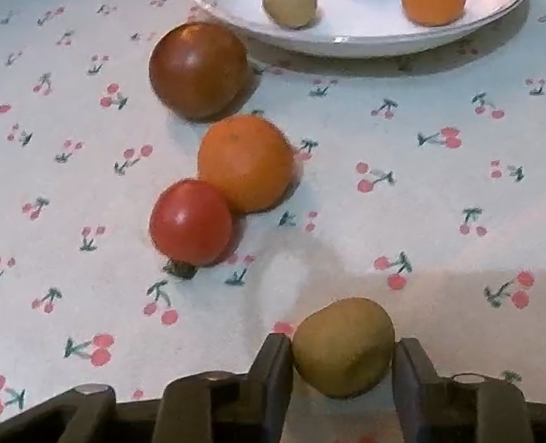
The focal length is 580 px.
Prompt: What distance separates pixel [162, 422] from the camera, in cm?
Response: 8.7 centimetres

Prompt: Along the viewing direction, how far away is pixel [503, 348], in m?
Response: 0.167 metres

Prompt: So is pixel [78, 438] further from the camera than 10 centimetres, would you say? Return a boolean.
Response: false

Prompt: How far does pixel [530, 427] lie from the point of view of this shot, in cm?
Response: 8.0 centimetres

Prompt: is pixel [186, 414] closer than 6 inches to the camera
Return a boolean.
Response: true

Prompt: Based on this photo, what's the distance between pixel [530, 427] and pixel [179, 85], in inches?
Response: 7.4 inches

